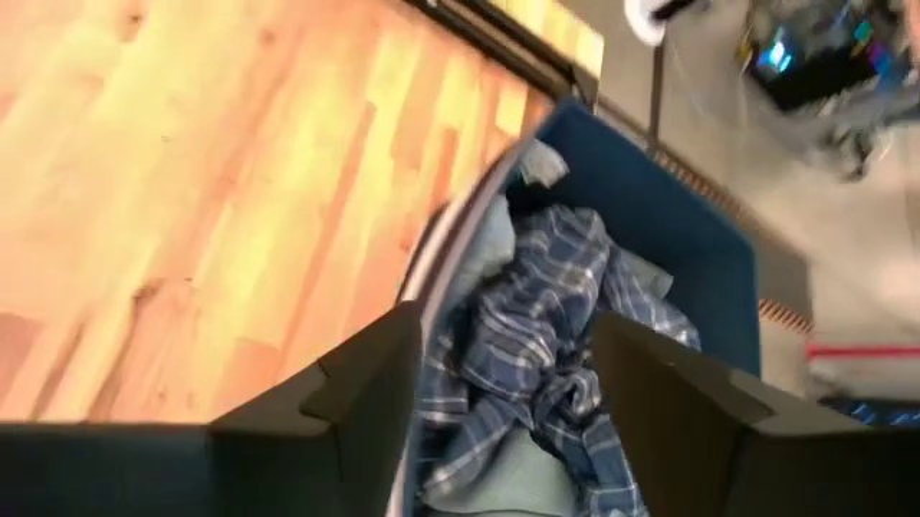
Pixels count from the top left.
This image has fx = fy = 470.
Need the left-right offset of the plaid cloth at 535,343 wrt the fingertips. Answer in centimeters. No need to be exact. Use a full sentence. The lateral shift required before the jaws line up with the plaid cloth at 535,343 is 4 cm right.
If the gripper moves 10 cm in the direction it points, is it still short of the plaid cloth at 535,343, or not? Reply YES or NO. YES
